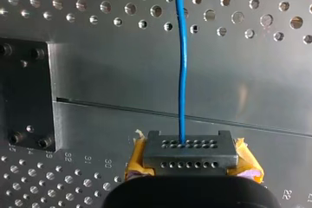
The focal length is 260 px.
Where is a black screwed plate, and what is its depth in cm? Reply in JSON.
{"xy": [26, 91], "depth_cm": 23.0}
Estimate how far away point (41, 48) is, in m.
0.215
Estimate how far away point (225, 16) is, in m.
0.187
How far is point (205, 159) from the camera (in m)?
0.111
